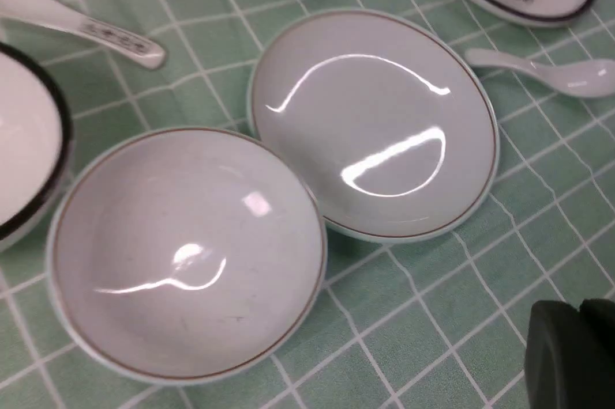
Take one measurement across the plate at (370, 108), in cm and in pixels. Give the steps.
True size ≈ 17.9 cm
Edge pixels: (299, 21), (460, 223)
Size in the image = √((460 - 299)² + (223 - 21)²) = 258 px
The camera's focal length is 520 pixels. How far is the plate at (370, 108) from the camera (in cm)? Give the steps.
Distance from the camera = focal length × true size / size in the image = 520 × 17.9 / 258 = 36.1 cm
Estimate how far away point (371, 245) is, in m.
0.336
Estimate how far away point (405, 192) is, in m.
0.348
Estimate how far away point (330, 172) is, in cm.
33.5
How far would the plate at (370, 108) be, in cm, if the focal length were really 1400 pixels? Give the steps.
Distance from the camera = focal length × true size / size in the image = 1400 × 17.9 / 258 = 97.1 cm
